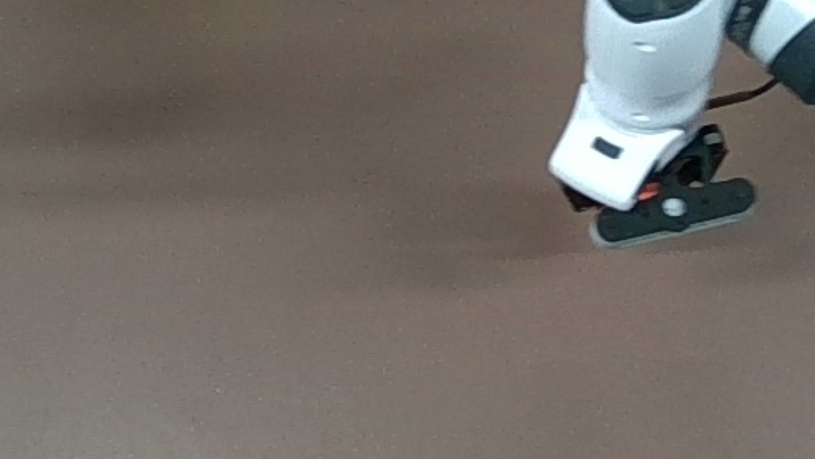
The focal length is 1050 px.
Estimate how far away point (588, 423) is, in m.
1.023
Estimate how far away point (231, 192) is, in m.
1.117
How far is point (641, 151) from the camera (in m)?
0.728
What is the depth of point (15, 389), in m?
1.046
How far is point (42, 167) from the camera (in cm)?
113.2
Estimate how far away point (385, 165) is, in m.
1.124
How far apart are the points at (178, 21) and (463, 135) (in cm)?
35.4
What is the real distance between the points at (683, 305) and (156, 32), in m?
0.652
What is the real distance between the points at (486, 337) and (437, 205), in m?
0.147
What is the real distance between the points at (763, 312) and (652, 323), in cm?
11.4
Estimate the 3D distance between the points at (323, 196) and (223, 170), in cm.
11.2
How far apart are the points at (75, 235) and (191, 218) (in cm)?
12.2
